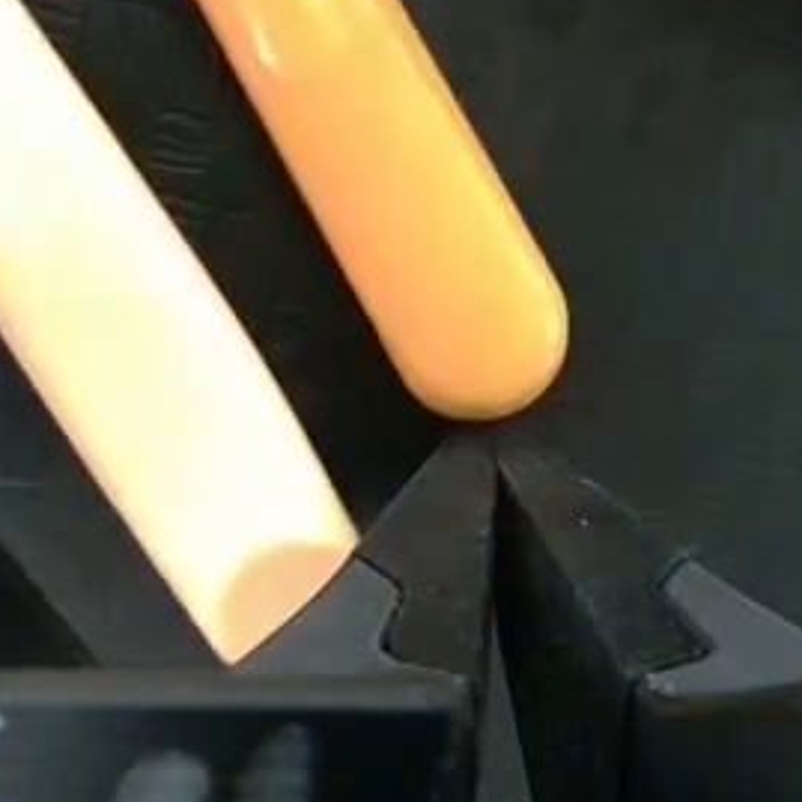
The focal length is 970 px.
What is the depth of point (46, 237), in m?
0.085
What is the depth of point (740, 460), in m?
0.125
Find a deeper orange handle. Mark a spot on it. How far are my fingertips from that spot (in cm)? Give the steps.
Where the fingertips would meet: at (498, 483), depth ~ 11.0 cm
Deeper orange handle: at (353, 96), depth ~ 9.2 cm
Forward = object depth - fingertip depth = 9.2 - 11.0 = -1.8 cm
Right of the fingertips ~ -1.5 cm
Down from the fingertips ~ -4.0 cm
Distance = sqrt(forward**2 + right**2 + down**2) = sqrt((-1.8)**2 + (-1.5)**2 + (-4.0)**2) = 4.6 cm
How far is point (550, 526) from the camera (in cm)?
8.1
